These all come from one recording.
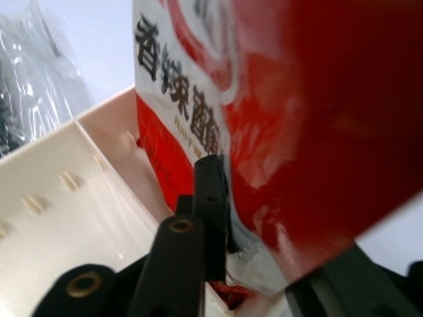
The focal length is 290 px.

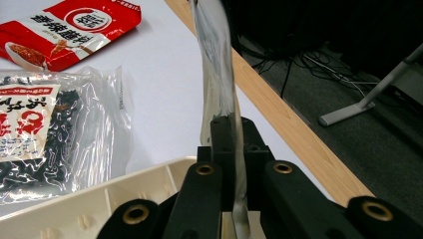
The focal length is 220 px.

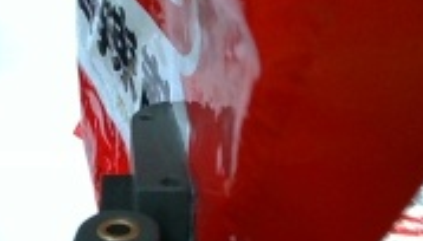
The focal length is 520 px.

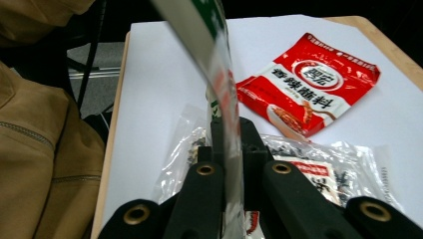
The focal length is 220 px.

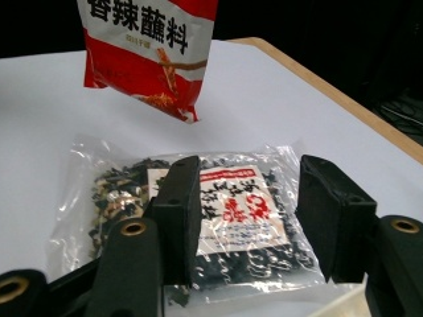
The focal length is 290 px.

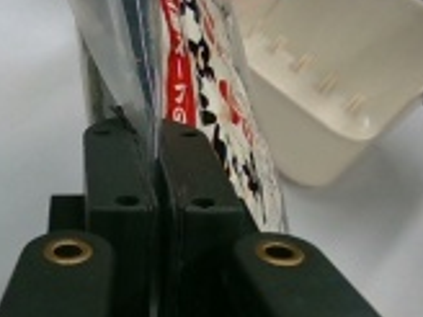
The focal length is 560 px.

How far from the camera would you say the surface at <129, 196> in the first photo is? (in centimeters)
~19.6 centimetres
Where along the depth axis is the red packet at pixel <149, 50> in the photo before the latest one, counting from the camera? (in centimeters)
~24.8 centimetres
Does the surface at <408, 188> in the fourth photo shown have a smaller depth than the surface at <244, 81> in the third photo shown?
no
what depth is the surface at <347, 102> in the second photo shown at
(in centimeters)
~150.5 centimetres
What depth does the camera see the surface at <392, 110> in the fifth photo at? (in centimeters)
~177.9 centimetres
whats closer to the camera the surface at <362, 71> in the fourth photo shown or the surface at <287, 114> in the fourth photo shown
the surface at <287, 114> in the fourth photo shown
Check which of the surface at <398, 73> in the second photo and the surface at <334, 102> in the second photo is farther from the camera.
the surface at <334, 102> in the second photo
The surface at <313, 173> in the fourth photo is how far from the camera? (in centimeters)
~25.0 centimetres
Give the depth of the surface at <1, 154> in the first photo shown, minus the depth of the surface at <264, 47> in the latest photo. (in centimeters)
-27.2 centimetres
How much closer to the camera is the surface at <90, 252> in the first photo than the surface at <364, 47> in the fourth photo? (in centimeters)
26.4 centimetres
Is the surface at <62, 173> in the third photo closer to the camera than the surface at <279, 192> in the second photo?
no
